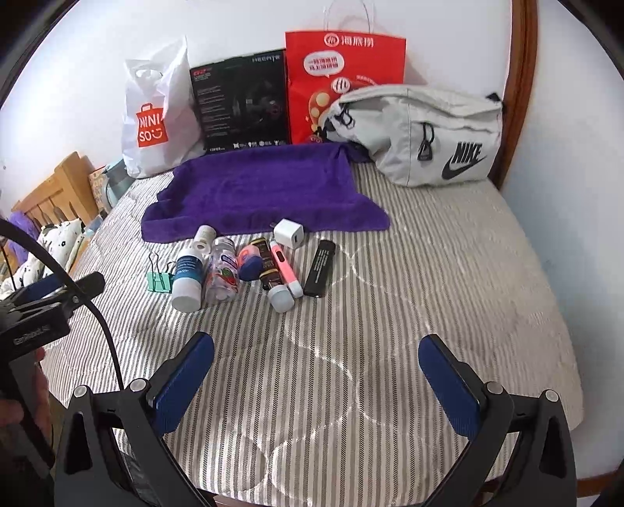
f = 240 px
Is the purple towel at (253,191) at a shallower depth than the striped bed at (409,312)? no
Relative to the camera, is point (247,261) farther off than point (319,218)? no
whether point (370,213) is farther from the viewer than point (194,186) no
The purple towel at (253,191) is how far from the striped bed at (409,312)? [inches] ~12 in
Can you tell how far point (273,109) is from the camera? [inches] ~17 in
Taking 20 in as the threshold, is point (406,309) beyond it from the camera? no
